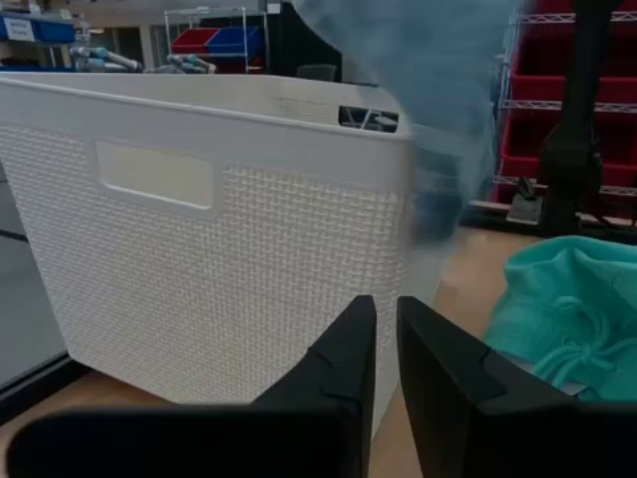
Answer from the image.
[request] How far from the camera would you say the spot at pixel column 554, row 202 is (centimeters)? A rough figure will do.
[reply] 66 centimeters.
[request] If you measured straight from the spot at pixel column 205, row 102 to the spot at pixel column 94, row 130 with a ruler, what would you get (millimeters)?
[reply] 260 millimeters.
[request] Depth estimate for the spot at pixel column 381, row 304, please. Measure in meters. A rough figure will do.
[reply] 0.22 meters.
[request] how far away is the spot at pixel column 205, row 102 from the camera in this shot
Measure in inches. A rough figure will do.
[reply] 19 inches.
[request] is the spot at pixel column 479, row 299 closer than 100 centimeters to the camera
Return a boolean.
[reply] True
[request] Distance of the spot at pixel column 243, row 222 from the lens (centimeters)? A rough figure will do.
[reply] 23 centimeters.
